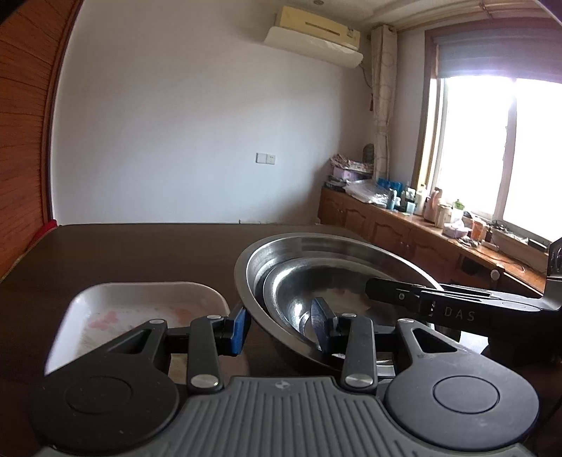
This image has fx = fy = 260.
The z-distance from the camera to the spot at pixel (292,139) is 2.04 meters.
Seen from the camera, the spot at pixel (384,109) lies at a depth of 1.82 meters.
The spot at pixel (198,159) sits 1.84 meters from the camera.
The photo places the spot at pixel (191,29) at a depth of 1.40 meters.
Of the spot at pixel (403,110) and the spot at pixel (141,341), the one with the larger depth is the spot at pixel (403,110).
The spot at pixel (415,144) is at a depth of 1.70 meters.
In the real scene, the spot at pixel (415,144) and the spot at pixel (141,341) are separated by 2.08 meters, point to point.
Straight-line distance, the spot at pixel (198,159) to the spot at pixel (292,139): 0.77 meters.
